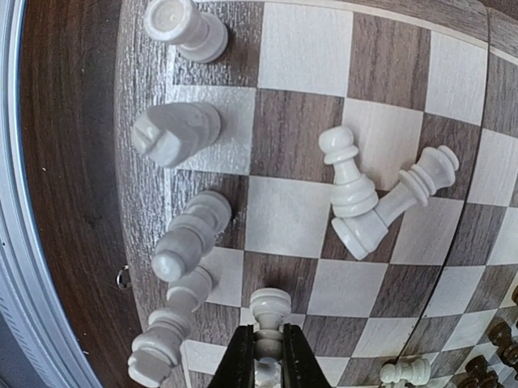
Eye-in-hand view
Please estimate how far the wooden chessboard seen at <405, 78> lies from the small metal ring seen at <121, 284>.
178 mm.
